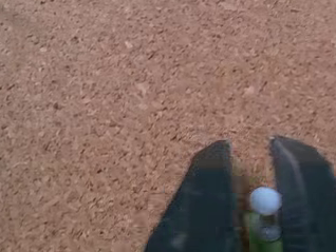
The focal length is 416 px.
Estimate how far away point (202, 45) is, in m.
0.147
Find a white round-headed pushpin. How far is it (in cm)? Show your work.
Pixel: (265, 199)
Edges: (265, 187), (265, 239)
Size in the image = 239 - 187 = 52 px
True size ≈ 1.2 cm
Distance = focal length · true size / size in the image = 416 · 1.2 / 52 = 9.6 cm
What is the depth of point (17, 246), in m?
0.107
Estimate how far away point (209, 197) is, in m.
0.076
